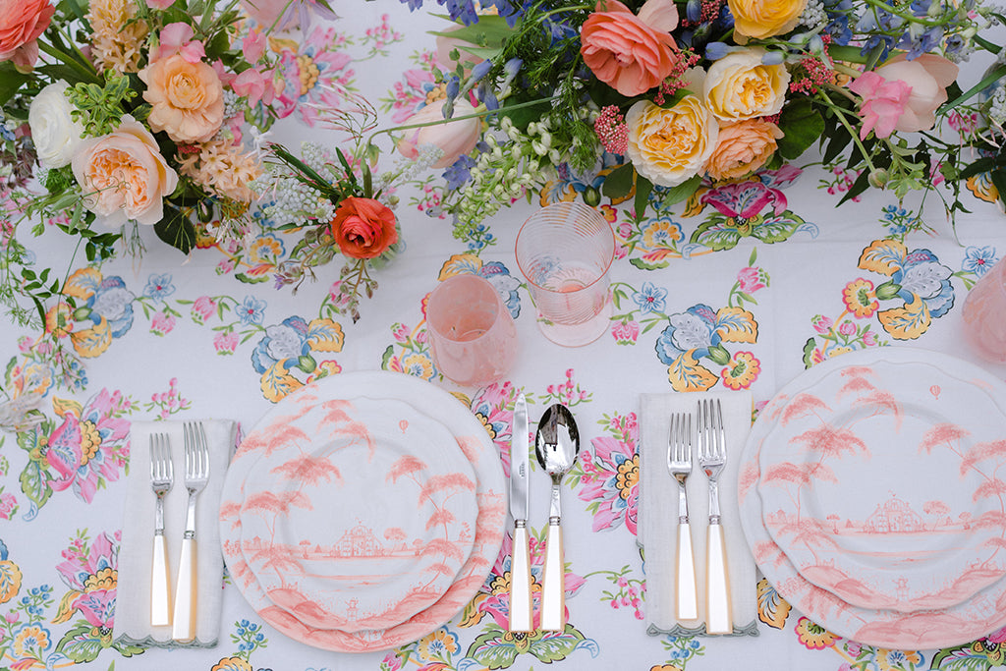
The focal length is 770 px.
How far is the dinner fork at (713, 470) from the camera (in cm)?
95.2
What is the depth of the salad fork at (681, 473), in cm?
96.3
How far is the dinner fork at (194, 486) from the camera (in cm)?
102.7
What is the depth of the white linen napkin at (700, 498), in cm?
97.6
